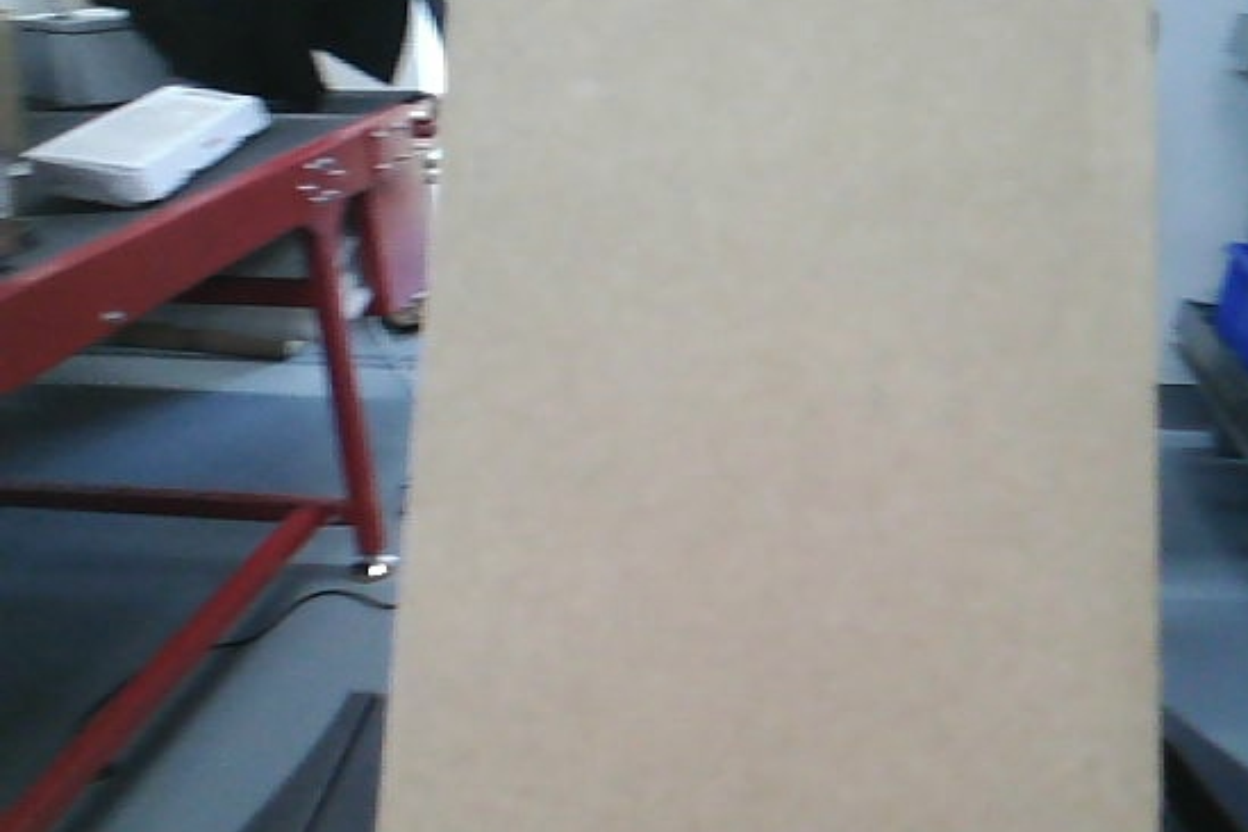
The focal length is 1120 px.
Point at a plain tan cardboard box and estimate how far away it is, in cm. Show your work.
Pixel: (774, 496)
Opposite edges: (412, 493), (1155, 493)
Apparent size = 1155 - 412 = 743 px
Actual size ≈ 5.2 cm
Distance from the camera = focal length · actual size / apparent size = 1120 · 5.2 / 743 = 7.8 cm
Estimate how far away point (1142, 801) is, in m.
0.075
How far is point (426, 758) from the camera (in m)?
0.075
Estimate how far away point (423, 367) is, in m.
0.079
